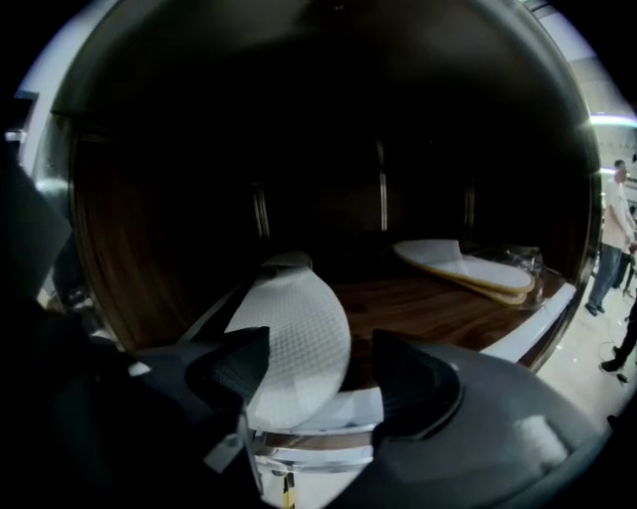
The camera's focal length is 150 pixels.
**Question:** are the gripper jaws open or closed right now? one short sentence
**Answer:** The jaws are open.

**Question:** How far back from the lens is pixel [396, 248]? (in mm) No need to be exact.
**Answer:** 310 mm.

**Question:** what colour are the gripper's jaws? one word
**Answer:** Black

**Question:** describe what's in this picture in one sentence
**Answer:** A fisheye view from a gripper facing into a dark compartment with a wood-look floor, where a long white textured item and another flat white item by some clear plastic are lying, with people standing on a shiny floor off to the right.

